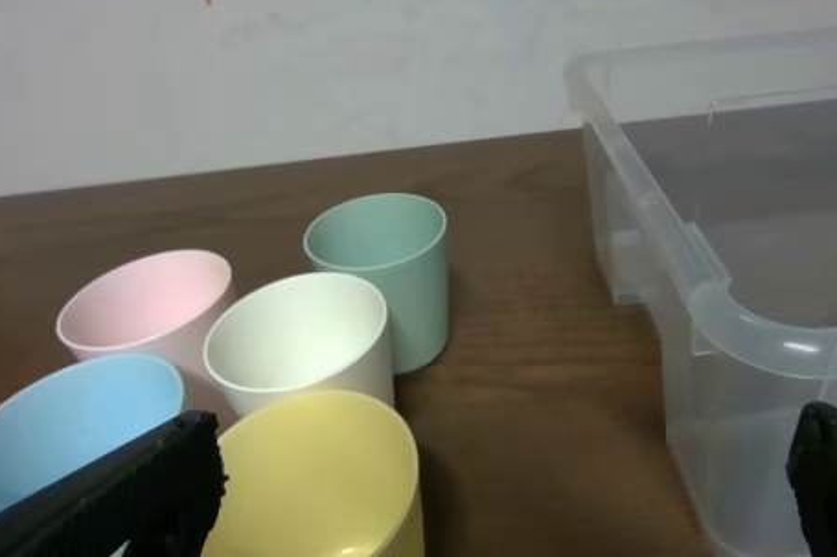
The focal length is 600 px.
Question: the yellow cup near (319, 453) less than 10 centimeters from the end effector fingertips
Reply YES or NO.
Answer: NO.

